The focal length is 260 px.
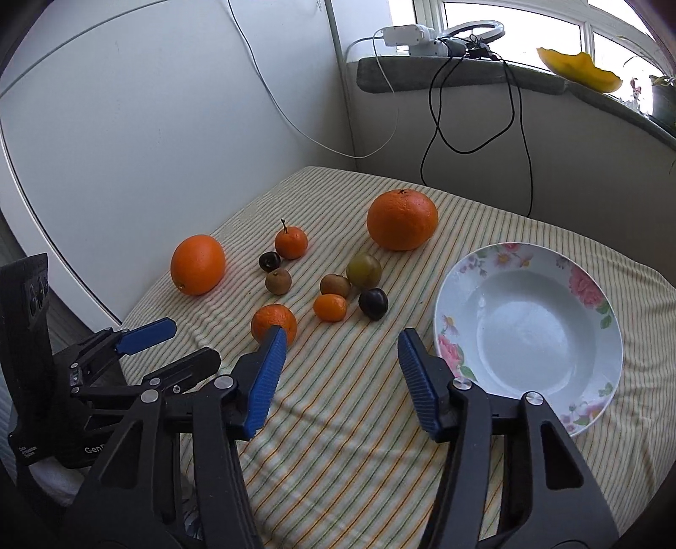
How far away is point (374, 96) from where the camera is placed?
0.468m

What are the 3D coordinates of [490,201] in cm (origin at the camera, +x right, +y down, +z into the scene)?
(31.4, -13.6, 46.4)

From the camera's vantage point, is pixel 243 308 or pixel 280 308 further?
pixel 243 308

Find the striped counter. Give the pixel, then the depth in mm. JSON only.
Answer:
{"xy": [338, 443], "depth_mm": 155}

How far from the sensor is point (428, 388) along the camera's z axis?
0.075 metres

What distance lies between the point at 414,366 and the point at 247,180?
41.7cm

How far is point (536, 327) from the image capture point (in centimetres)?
17.6

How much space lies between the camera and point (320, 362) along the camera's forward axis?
0.671 feet

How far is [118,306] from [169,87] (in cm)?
32.8

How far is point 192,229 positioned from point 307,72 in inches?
14.61

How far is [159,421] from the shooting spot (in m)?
0.052

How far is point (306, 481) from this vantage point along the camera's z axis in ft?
0.442

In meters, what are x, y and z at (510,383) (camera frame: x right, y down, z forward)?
(0.131, 0.089, 0.152)

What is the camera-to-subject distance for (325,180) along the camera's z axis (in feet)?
1.402

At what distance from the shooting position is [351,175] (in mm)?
423

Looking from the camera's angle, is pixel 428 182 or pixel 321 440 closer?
pixel 321 440

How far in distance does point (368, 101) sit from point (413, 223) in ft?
1.309

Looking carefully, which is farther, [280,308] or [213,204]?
[213,204]
